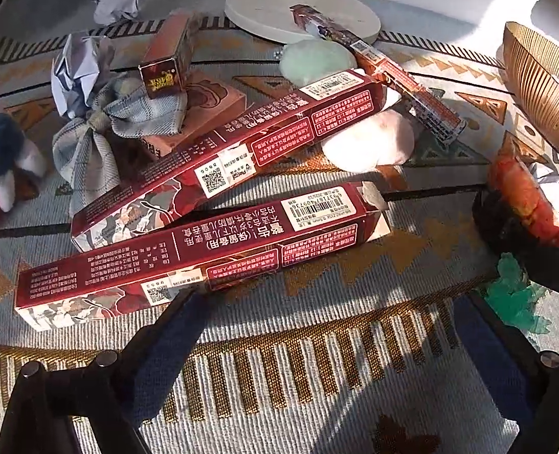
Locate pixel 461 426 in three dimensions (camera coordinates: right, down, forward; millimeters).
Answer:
(77, 94, 104)

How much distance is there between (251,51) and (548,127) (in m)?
0.28

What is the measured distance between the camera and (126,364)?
0.231 ft

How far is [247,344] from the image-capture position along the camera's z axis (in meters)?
0.12

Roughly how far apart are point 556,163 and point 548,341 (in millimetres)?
202

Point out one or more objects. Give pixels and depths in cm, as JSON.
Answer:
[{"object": "long maroon printed carton", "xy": [208, 250], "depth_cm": 11.5}]

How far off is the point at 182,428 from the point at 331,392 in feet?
0.20

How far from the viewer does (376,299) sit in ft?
0.44

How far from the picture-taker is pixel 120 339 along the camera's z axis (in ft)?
0.36

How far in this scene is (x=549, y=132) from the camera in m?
0.20

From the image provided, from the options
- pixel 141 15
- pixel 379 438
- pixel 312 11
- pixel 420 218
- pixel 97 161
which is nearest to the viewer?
pixel 379 438

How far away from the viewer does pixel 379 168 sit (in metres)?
0.17

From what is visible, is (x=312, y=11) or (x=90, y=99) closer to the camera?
(x=90, y=99)

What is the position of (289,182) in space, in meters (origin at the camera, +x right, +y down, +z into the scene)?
(0.005, -0.023, 0.159)

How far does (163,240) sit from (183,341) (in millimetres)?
39

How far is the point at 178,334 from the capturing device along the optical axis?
94 mm

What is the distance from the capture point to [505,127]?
227 mm

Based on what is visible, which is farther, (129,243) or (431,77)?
(431,77)
